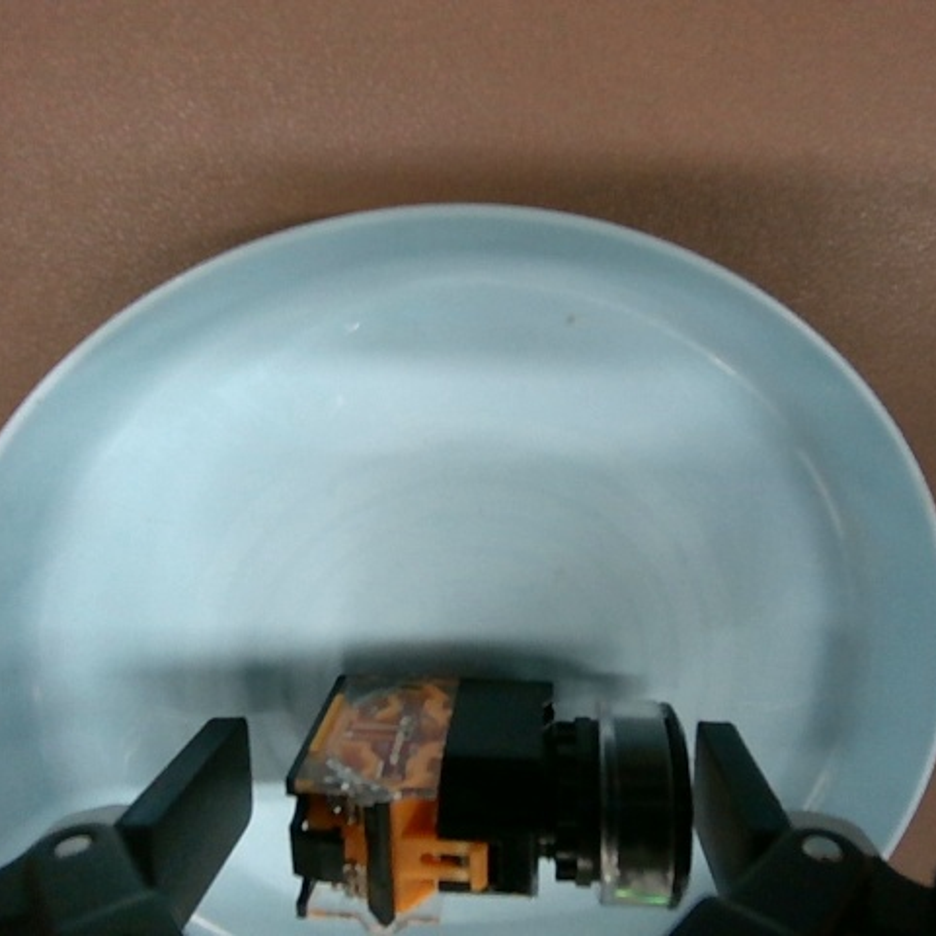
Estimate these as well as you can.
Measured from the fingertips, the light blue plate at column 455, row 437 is 0.074 m away.
